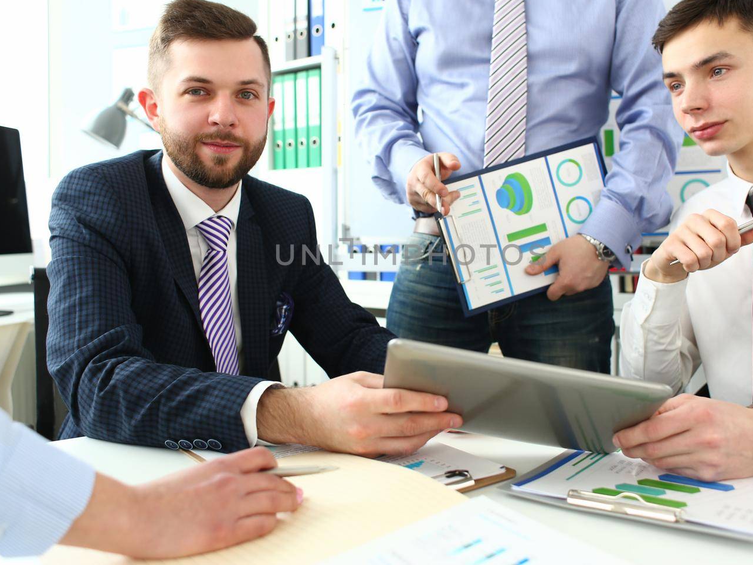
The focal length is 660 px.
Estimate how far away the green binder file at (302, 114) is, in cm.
274.4
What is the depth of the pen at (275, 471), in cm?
72.8
